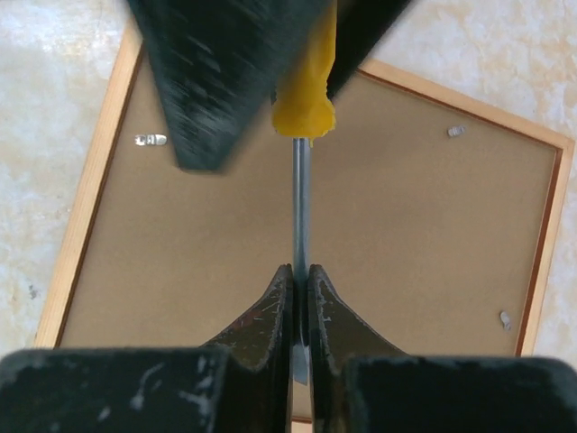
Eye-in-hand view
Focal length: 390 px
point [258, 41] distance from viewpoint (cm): 6.6
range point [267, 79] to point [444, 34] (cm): 37.9
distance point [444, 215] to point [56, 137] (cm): 34.2
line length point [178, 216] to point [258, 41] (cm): 26.6
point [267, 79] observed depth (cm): 6.9
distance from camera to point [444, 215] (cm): 37.3
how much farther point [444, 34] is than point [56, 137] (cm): 6.6
